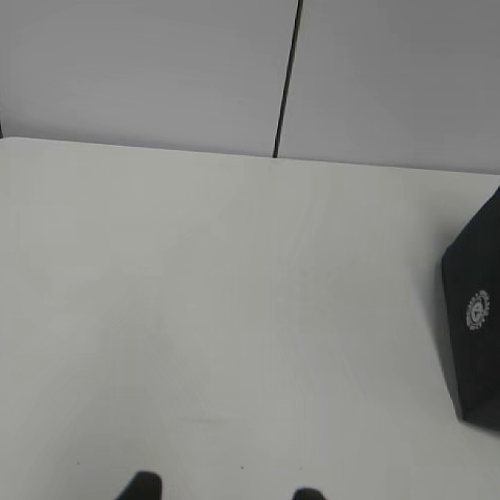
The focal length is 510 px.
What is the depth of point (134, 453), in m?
0.39
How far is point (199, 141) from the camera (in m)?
0.77
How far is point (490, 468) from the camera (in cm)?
39.8
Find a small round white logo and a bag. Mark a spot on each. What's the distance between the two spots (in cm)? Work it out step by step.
Small round white logo: pixel (479, 302), depth ≈ 45.4 cm
Bag: pixel (494, 263), depth ≈ 45.0 cm
Offset across the image ≈ 3.7 cm
Depth offset = 45.4 - 45.0 = 0.4 cm
Total distance = sqrt(offset across the image^2 + depth offset^2) = sqrt(3.7^2 + 0.4^2) = 3.7 cm
